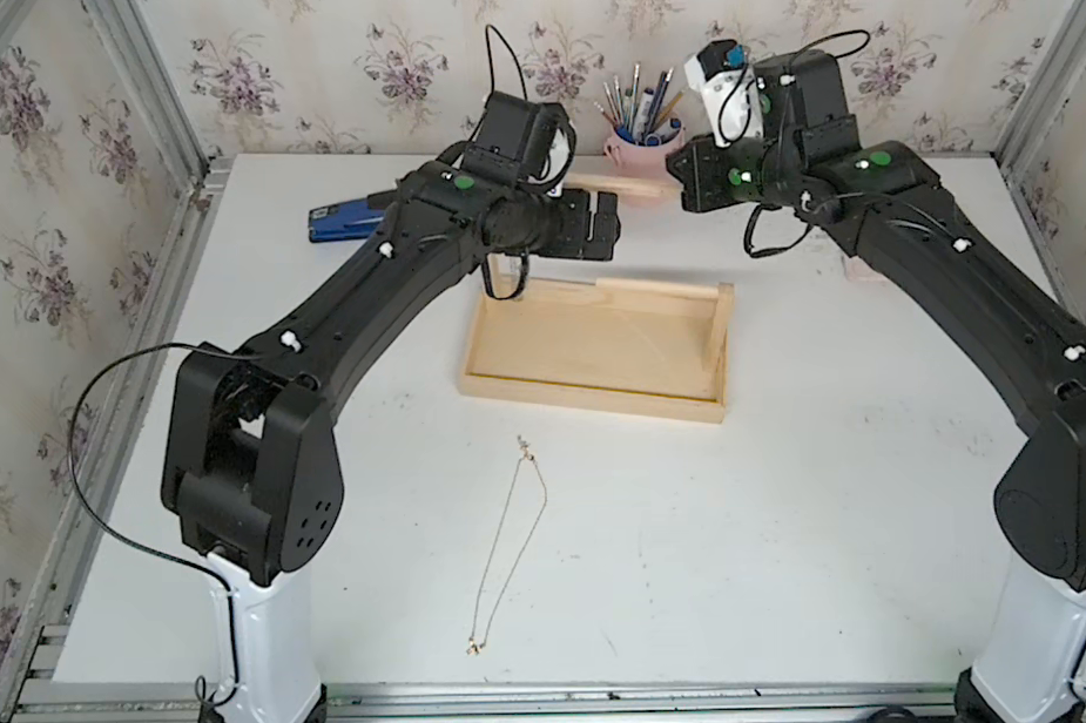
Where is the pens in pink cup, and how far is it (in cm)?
(636, 113), 113.8 cm
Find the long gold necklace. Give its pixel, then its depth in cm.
(490, 562), 86.7 cm
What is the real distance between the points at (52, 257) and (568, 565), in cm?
65.6
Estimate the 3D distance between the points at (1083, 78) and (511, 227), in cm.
86.8
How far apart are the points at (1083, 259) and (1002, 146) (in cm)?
21.1
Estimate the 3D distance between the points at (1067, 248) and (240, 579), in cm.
110.1
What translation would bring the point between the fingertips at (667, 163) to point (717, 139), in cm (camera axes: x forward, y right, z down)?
-10.9, 3.3, -1.2
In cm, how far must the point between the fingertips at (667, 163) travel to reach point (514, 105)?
22.0
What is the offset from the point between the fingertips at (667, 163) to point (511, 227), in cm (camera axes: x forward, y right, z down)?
-19.6, -14.1, 6.7
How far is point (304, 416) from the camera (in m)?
0.477
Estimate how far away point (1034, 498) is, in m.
0.509
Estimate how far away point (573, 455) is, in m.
0.946
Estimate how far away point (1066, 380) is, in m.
0.491
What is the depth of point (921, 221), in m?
0.577
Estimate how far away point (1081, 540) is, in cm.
49.2
